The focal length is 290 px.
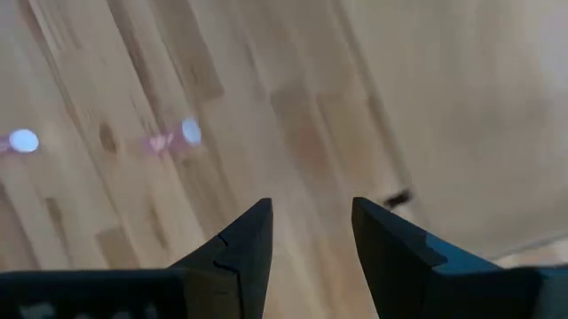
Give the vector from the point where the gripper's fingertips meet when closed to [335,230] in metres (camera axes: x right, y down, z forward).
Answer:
(0.040, 0.059, 0.207)

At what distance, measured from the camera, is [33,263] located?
1.175 feet

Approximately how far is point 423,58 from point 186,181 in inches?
11.29

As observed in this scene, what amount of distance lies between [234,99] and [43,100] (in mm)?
233

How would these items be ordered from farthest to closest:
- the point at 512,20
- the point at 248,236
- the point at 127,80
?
the point at 127,80, the point at 512,20, the point at 248,236

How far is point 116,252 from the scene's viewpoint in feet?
1.132

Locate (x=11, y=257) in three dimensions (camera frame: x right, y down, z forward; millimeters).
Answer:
(-352, 123, 360)

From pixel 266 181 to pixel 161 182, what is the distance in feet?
0.403

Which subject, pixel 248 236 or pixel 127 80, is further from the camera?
pixel 127 80

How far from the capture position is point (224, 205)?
0.326 meters

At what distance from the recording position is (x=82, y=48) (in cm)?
32.5

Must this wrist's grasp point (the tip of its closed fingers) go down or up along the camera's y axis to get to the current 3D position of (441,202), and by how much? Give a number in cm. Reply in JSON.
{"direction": "down", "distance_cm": 2.6}

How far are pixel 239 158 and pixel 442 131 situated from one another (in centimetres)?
21.7

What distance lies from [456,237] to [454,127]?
0.388 feet

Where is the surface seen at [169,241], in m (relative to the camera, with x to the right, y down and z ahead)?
(-0.141, 0.096, 0.337)

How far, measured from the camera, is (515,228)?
29.8 cm

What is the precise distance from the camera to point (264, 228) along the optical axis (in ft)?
0.265

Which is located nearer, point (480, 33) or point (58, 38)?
point (480, 33)

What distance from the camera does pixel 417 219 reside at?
30.7 centimetres

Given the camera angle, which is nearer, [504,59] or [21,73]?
[504,59]

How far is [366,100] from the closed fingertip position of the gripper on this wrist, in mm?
218

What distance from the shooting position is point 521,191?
11.55 inches

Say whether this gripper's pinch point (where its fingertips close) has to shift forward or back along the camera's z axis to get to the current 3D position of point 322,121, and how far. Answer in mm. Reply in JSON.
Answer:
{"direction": "forward", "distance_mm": 197}

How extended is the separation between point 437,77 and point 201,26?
0.253 m

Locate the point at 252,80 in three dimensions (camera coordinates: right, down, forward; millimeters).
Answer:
(-40, -87, 309)

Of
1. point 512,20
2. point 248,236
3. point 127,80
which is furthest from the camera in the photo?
point 127,80

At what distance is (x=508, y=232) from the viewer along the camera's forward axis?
29.9cm
